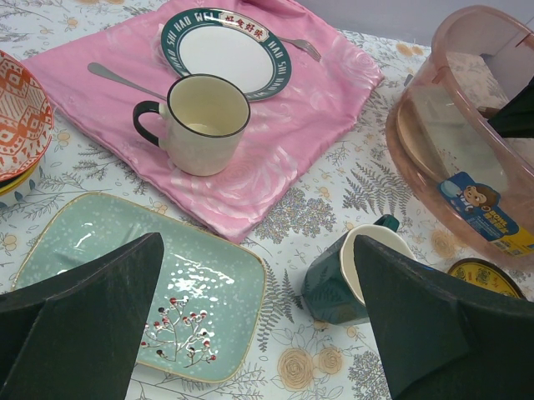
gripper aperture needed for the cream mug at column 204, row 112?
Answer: Maybe 9.1 centimeters.
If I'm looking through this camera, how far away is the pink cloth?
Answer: Close to 48.1 centimeters.
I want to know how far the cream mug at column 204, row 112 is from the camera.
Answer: The camera is 40.1 centimeters from the cream mug at column 204, row 112.
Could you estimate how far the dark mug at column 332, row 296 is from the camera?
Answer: Roughly 29.3 centimeters.
